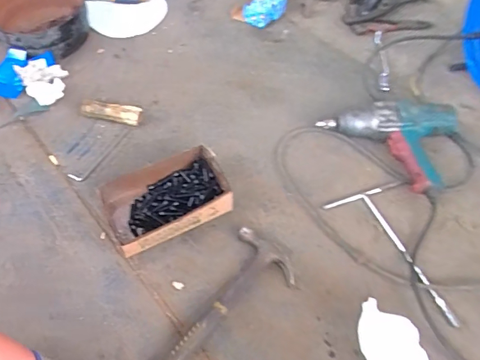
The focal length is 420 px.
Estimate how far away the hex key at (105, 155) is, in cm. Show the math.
Edges: (67, 177), (130, 131)
Real size ≈ 17.7 cm
Size in pixels = √((130 - 67)² + (177 - 131)²) = 78 px
Depth = focal length · real size / size in pixels = 420 · 17.7 / 78 = 95.3 cm
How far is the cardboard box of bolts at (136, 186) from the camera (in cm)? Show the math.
Edges: (109, 224), (223, 172)
Real size ≈ 24.8 cm
Size in pixels = √((223 - 109)² + (224 - 172)²) = 125 px
Depth = focal length · real size / size in pixels = 420 · 24.8 / 125 = 83.3 cm
